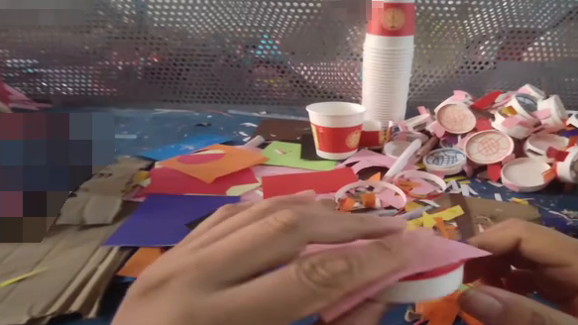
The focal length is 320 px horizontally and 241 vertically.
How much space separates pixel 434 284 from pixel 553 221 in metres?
0.22

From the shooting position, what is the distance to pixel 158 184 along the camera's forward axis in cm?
38.7

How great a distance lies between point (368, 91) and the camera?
49.1 centimetres

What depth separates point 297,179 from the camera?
14.96 inches

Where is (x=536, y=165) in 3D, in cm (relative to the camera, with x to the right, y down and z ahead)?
(27.9, 0.0, 31.2)

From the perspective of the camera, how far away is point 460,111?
1.210 feet

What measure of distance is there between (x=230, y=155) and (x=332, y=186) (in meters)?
0.15

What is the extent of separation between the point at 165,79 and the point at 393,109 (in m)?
0.43

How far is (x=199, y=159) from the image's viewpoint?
0.44m

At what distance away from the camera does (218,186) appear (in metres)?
0.37

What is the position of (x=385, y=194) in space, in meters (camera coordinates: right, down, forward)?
(0.103, 0.044, 0.325)

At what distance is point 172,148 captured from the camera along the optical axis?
0.49m

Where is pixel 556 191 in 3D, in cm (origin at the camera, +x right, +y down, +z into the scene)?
(30.3, 3.9, 30.5)

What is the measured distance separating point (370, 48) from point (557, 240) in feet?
1.38

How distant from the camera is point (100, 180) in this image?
389mm

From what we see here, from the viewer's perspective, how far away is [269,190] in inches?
14.34
